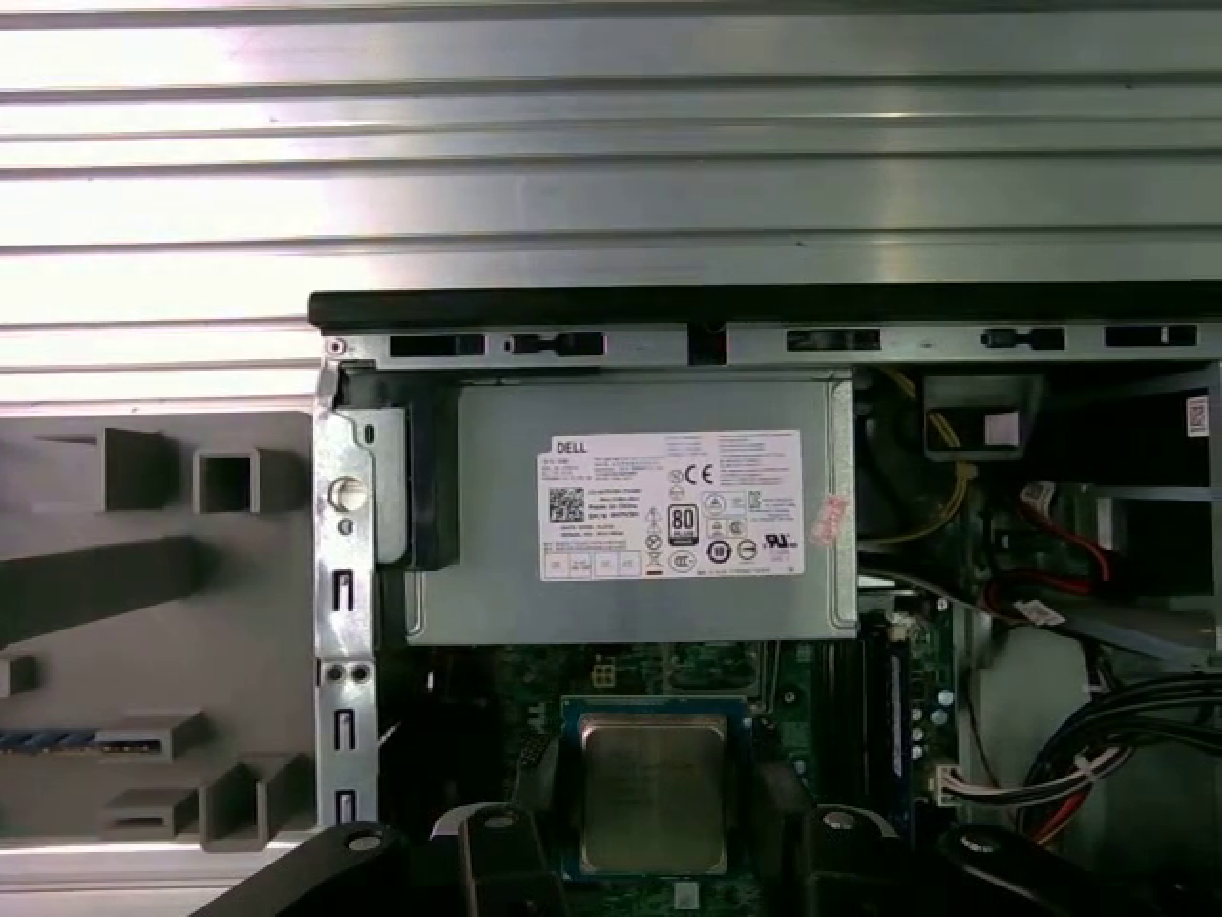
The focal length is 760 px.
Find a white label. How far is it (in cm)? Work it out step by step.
Pixel: (634, 505)
Opposite edges: (538, 509), (801, 502)
Size in pixels = sqrt((801 - 538)^2 + (509 - 502)^2) = 263 px
True size ≈ 7.7 cm
Distance = focal length * true size / size in pixels = 760 * 7.7 / 263 = 22.3 cm
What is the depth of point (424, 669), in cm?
29.3
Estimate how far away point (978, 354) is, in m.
0.21
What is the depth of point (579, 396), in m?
0.22
